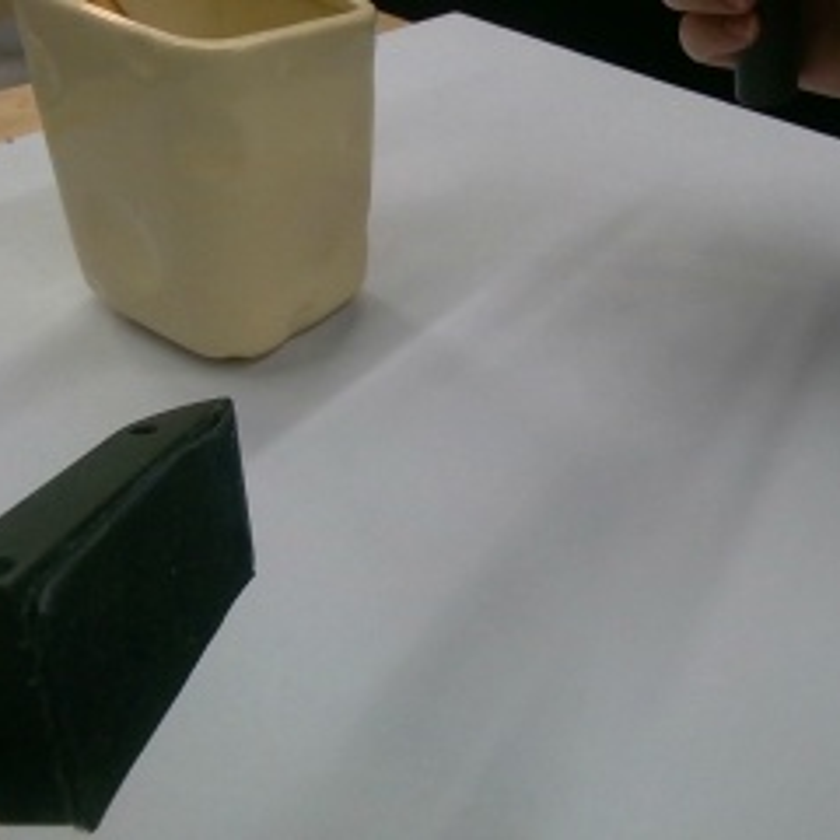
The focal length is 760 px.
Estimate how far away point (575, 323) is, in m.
0.33
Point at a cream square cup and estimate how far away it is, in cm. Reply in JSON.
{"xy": [204, 96], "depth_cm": 20.4}
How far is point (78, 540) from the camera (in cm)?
6.4
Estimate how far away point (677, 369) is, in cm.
31.6
